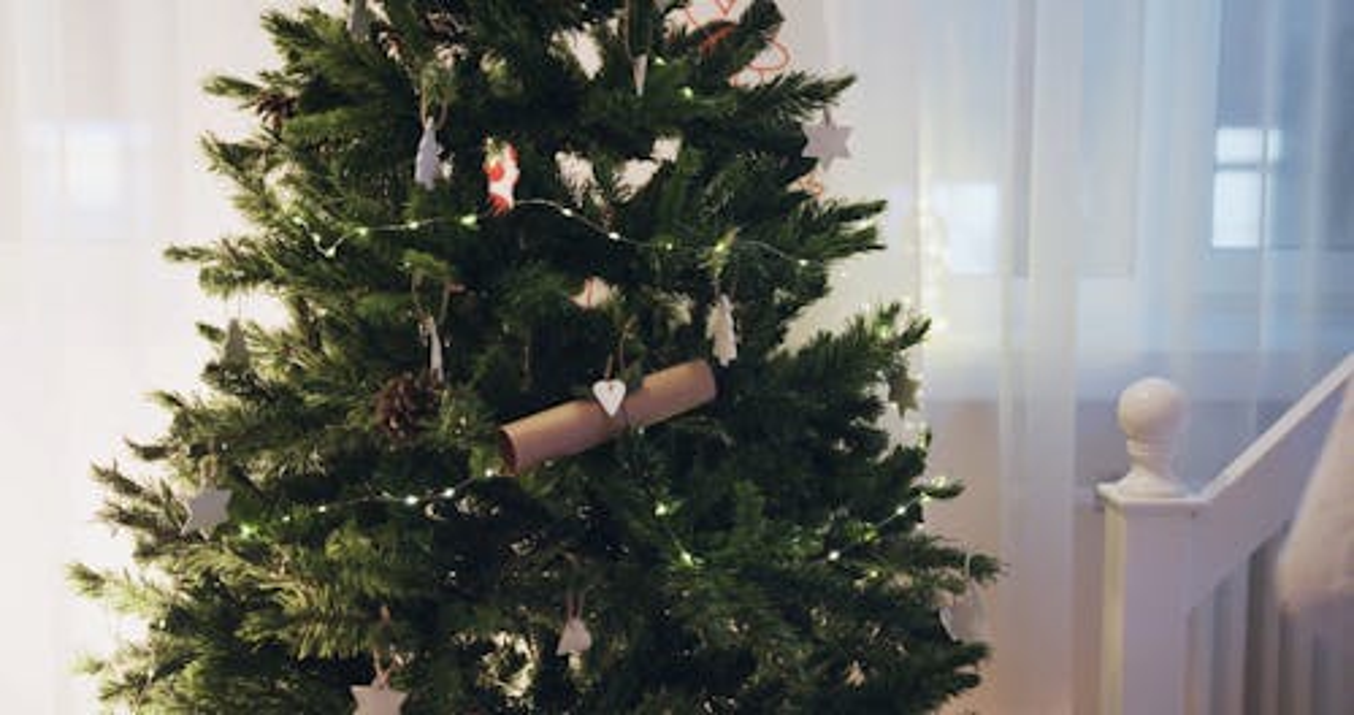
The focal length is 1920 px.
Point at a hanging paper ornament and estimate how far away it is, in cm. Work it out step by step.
Pixel: (599, 423)
Edge pixels: (502, 453), (713, 377)
Size in the image = sqrt((713 - 502)^2 + (453 - 377)^2) = 224 px
Physical size: about 21.0 cm
Depth = focal length * physical size / size in the image = 1920 * 21.0 / 224 = 180.0 cm
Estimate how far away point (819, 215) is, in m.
1.983
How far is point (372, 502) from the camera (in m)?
1.857
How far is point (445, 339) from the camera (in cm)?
186.6
